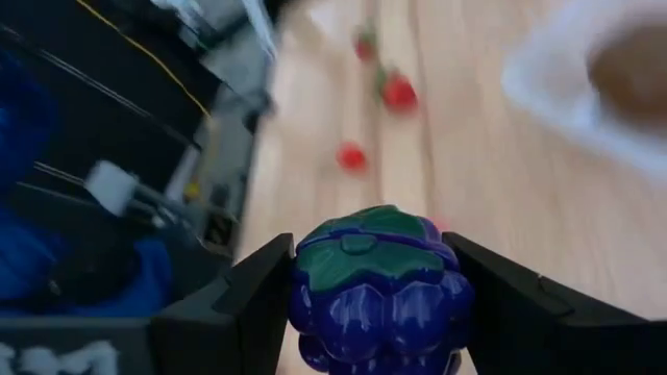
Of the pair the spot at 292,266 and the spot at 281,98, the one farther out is the spot at 281,98.
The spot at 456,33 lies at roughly 0.332 m from the camera.
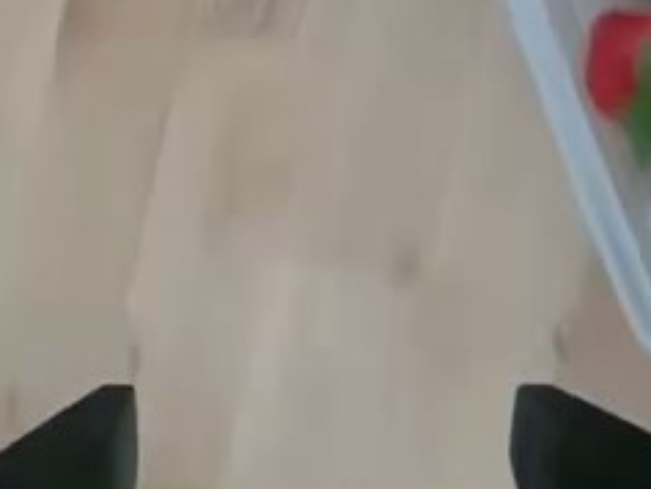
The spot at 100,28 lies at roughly 0.303 m from the camera.
